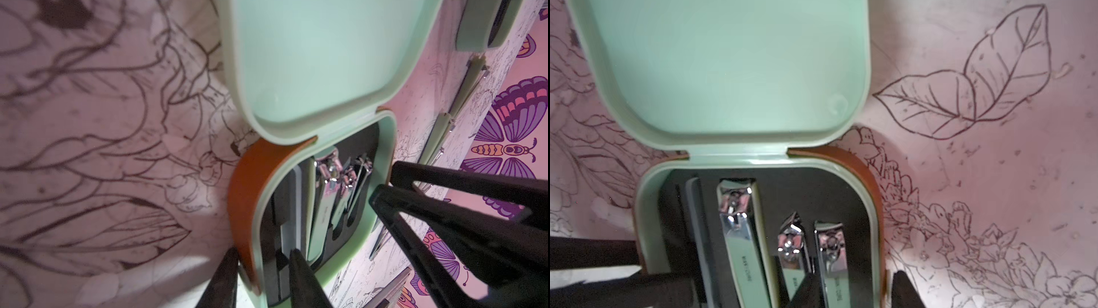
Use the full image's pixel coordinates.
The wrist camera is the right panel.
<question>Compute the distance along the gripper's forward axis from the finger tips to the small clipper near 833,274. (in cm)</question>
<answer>0.9 centimetres</answer>
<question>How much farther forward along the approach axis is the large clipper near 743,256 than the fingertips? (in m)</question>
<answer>0.014 metres</answer>
